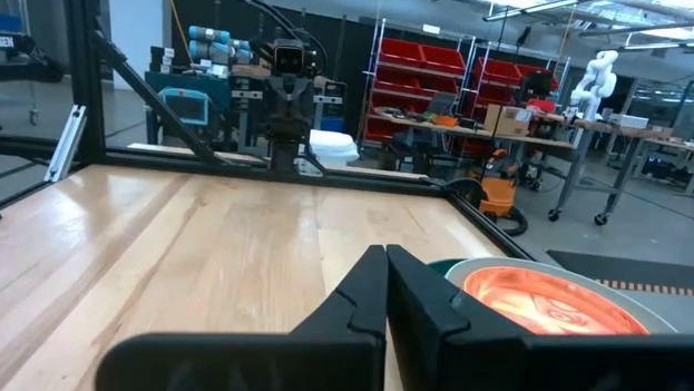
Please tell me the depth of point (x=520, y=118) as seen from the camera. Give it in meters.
3.189 m.
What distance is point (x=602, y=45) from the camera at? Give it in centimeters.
502.6 cm.
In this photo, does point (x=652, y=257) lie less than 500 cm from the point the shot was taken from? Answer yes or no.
Yes.
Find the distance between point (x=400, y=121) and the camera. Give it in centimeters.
317.7 cm.
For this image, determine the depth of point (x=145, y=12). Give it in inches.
141.5 in.
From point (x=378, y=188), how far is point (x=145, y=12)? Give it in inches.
155.1 in.
